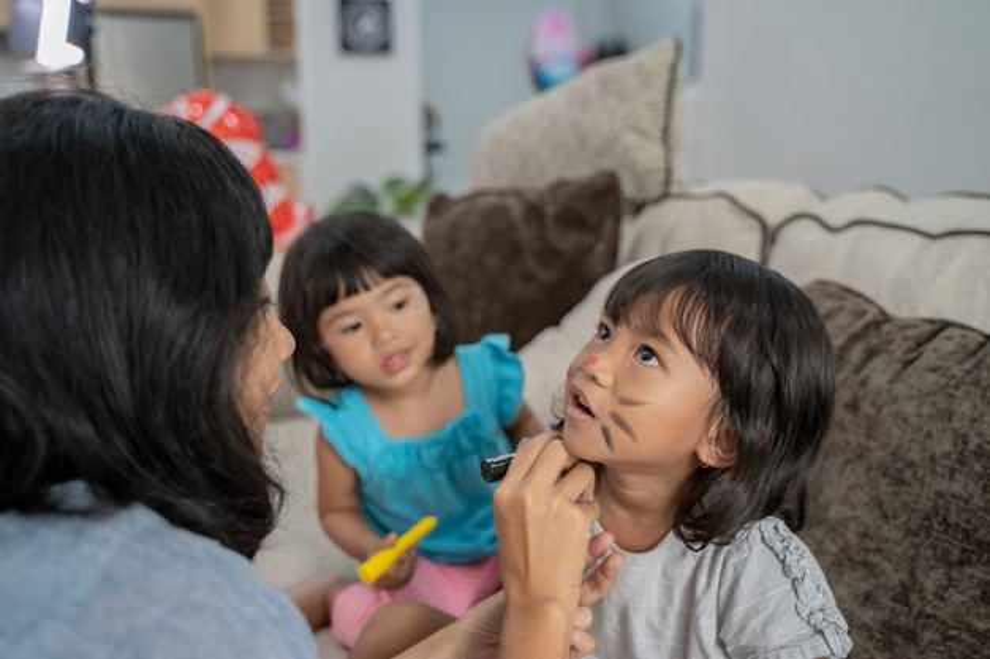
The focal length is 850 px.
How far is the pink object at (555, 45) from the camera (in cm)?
318.9
